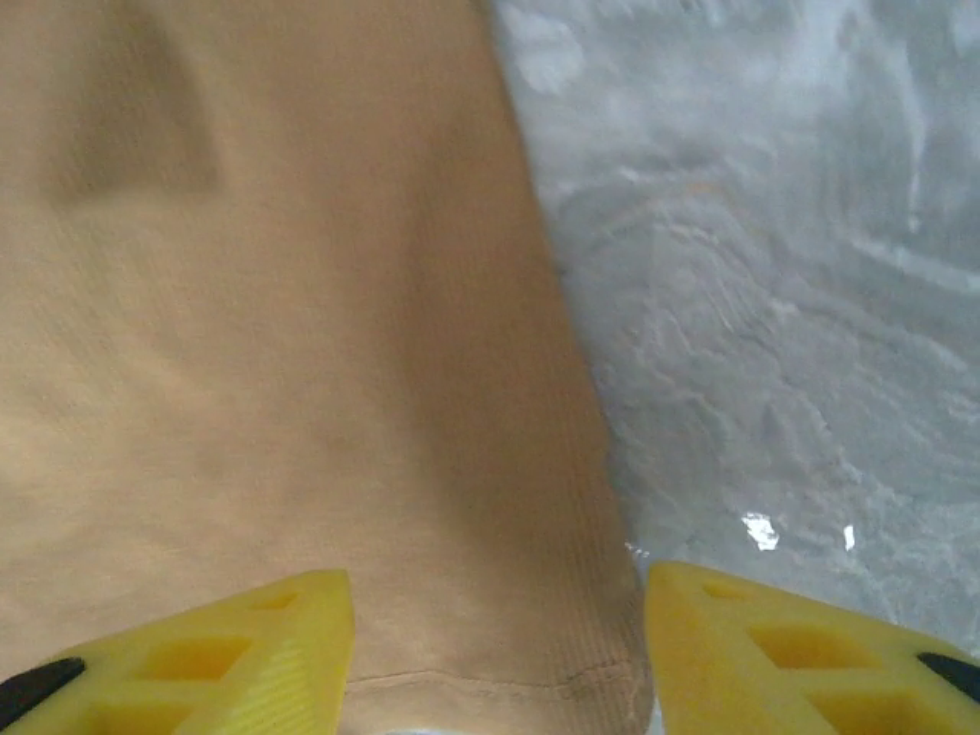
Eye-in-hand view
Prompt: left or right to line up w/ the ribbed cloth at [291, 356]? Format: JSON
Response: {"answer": "left"}

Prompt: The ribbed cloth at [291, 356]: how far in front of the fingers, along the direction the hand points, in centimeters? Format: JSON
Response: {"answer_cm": 4.2}

